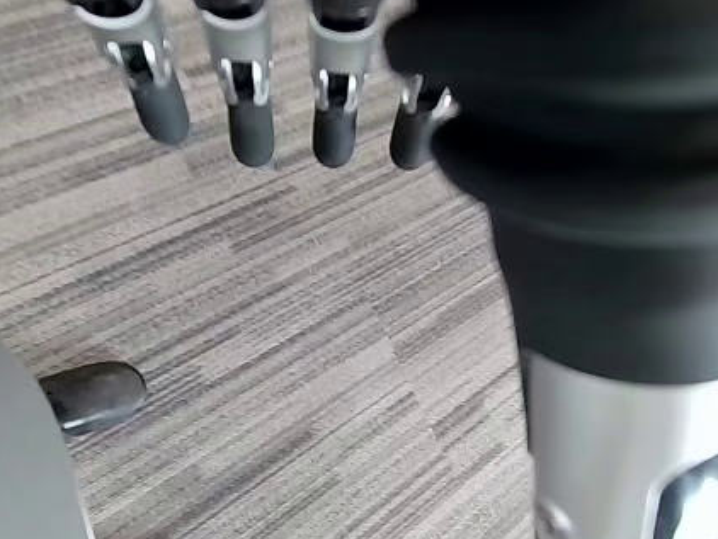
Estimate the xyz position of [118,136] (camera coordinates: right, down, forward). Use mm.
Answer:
(-273, -149, 567)

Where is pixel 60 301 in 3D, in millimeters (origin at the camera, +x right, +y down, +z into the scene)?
(-322, 34, 523)

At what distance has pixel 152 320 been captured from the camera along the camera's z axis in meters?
0.560

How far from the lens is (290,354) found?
0.627 meters

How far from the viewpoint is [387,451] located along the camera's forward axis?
26.37 inches

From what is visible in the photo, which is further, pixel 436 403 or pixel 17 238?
pixel 436 403

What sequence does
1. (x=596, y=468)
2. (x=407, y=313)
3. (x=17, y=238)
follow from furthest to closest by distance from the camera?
(x=407, y=313), (x=17, y=238), (x=596, y=468)

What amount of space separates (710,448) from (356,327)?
612 millimetres

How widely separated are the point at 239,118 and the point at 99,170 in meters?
0.467

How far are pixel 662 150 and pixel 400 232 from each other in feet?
2.200

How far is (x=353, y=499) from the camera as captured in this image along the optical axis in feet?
2.099

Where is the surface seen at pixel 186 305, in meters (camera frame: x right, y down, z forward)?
(-0.204, 0.041, 0.578)

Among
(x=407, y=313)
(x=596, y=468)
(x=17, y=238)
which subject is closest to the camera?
(x=596, y=468)

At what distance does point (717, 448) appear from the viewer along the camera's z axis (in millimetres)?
65

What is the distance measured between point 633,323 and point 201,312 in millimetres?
573

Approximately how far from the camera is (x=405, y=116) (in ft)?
0.525

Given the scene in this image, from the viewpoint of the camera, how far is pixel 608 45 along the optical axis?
4.6 centimetres

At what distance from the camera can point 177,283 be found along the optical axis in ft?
1.894

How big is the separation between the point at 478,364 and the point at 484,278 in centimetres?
13.0

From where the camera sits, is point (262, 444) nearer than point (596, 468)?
No

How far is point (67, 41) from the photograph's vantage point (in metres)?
0.558

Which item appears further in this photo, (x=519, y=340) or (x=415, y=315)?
(x=415, y=315)

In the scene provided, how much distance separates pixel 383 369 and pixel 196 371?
9.79 inches
